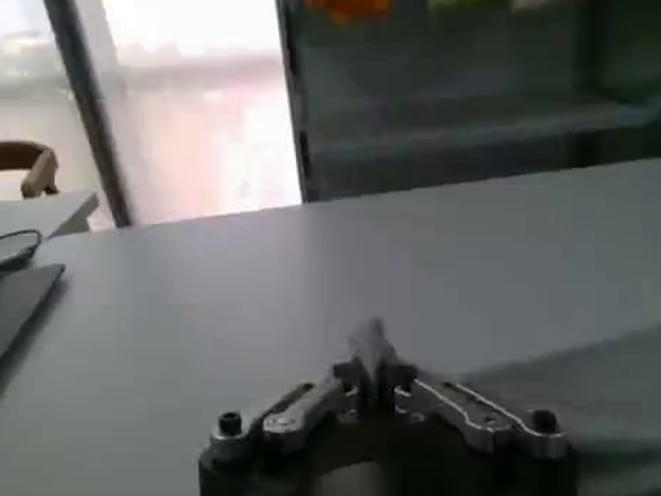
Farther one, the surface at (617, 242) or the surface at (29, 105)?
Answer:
surface at (29, 105)
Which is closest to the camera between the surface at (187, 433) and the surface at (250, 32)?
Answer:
surface at (187, 433)
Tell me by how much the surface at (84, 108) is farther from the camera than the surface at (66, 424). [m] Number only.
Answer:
1.30
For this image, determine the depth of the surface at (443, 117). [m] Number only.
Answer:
1.29
